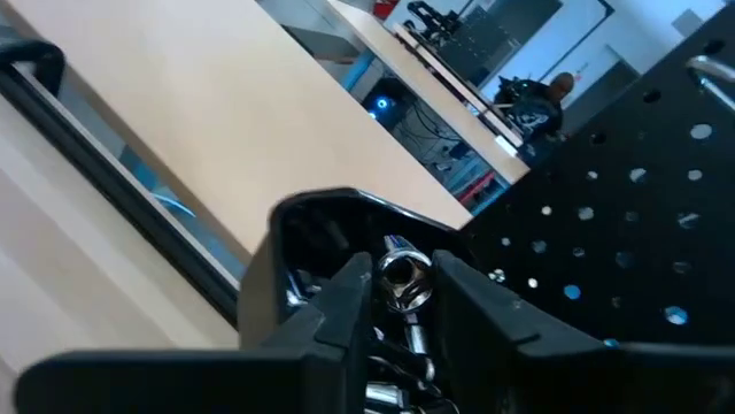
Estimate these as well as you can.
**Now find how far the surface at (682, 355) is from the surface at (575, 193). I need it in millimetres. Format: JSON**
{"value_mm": 146}

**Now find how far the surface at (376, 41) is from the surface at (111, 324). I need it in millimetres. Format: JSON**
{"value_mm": 1993}

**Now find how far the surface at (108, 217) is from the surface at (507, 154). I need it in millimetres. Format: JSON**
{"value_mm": 2260}

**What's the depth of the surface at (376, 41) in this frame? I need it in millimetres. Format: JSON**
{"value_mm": 2022}

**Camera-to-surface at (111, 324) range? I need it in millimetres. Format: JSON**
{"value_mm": 306}

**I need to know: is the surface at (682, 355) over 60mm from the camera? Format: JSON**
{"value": false}

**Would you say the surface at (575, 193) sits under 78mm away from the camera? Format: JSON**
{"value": false}

